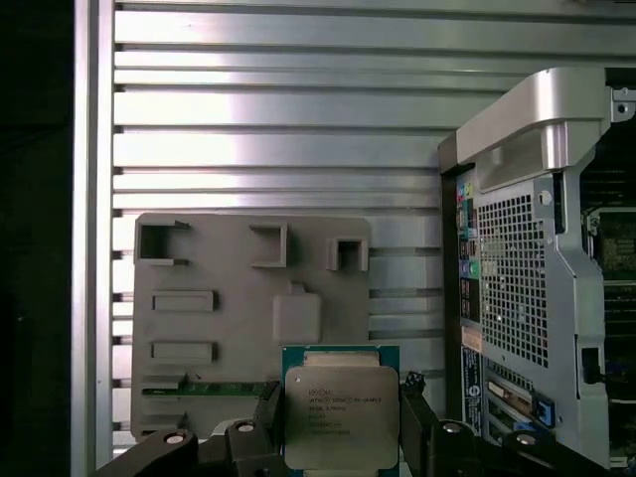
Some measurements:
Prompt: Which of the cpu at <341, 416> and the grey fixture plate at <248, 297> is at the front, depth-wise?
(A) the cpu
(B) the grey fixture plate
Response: A

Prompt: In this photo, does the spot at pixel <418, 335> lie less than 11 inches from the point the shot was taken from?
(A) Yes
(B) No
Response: B

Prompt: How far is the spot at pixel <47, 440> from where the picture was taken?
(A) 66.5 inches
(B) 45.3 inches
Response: B

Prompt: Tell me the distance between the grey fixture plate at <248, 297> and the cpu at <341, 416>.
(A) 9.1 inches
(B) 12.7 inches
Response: A

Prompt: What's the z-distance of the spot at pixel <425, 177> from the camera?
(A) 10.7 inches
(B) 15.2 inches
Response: B

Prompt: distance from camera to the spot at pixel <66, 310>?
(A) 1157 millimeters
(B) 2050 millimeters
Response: A

